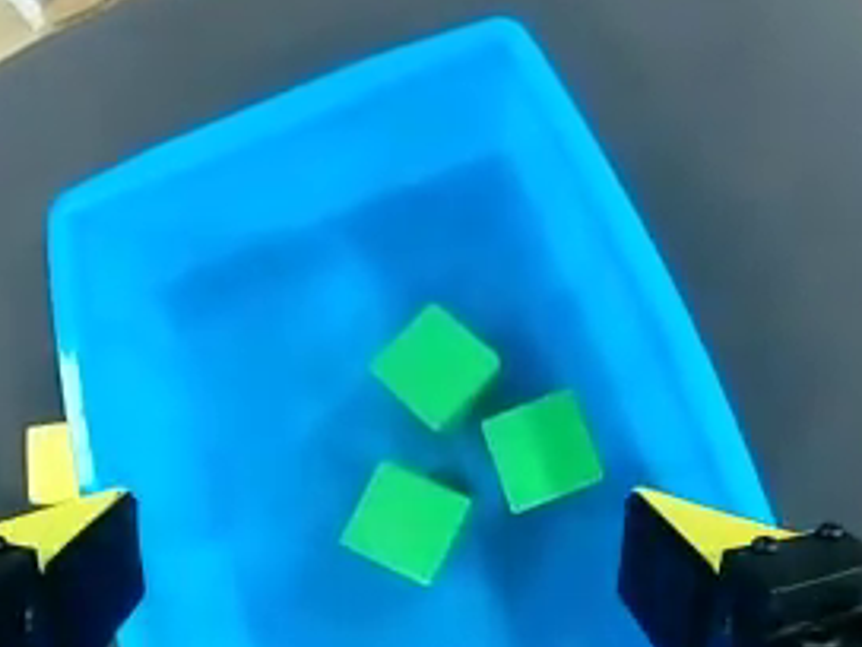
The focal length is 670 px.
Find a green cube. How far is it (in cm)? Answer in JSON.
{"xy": [543, 445], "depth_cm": 18.8}
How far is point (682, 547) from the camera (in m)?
0.09
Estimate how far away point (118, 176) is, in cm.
20.4
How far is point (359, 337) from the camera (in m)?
0.24
